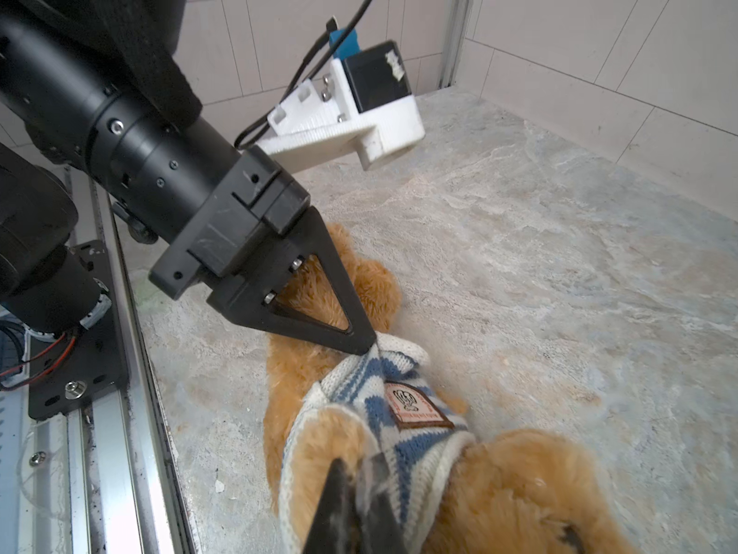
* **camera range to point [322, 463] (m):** 0.10
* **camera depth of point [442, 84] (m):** 0.78
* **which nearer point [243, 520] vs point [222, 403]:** point [243, 520]
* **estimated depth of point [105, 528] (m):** 0.19
